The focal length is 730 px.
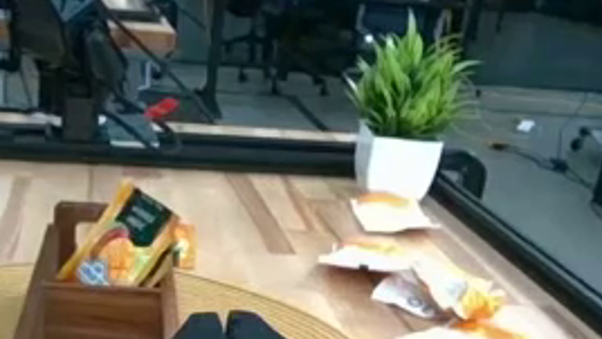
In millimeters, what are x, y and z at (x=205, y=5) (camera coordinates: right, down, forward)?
(-487, -818, 3714)

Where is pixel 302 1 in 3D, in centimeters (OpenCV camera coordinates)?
(-1.1, -84.4, 383.0)

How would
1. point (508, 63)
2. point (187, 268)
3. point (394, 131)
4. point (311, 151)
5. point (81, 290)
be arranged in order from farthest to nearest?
point (508, 63) → point (311, 151) → point (394, 131) → point (187, 268) → point (81, 290)

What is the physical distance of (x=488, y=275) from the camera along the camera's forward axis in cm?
58.3

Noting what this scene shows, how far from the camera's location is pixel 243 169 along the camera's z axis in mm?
755

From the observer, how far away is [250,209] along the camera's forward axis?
0.650 m

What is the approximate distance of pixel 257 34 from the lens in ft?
13.119

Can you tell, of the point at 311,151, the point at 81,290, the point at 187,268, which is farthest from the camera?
the point at 311,151

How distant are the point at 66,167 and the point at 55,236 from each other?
12.12 inches

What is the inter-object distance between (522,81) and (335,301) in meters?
4.308

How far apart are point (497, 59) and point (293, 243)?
164.20 inches

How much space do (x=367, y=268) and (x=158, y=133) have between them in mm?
299

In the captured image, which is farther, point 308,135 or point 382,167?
point 308,135

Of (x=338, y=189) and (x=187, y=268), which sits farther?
(x=338, y=189)

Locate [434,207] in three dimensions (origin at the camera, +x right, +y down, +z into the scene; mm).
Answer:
(123, 38, 722)

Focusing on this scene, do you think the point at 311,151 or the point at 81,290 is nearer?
the point at 81,290

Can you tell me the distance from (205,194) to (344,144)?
0.655 ft

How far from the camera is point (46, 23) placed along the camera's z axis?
0.656m

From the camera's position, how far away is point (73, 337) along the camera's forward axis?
1.172 feet

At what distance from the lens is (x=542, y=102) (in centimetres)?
460.9

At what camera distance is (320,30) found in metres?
4.005

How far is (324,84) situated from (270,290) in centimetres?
402.3

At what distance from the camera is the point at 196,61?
382.7cm
